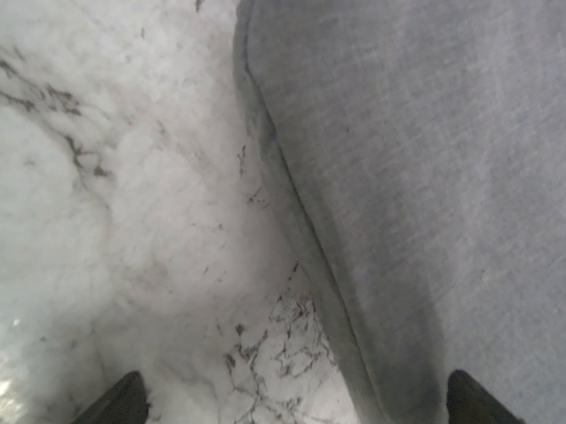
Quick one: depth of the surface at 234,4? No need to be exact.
Looks like 11 cm.
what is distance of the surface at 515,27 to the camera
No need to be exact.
I'd estimate 12 cm.
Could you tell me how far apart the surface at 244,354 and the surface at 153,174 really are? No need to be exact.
Around 6 cm, point to point.
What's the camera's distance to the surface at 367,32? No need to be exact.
Somewhere near 10 cm.
